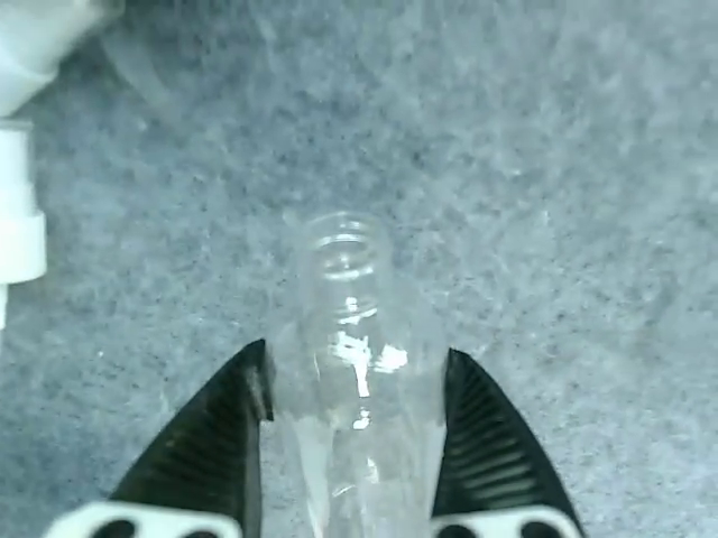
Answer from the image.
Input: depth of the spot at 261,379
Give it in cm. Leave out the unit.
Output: 11.1
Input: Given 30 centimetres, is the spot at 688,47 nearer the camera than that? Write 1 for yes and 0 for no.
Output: 1
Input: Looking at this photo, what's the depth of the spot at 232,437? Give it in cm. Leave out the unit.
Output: 9.3
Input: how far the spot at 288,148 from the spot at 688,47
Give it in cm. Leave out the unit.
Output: 10.3
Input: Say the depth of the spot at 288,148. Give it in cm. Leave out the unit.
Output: 13.4
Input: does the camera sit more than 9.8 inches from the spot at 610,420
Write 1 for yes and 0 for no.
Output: 0
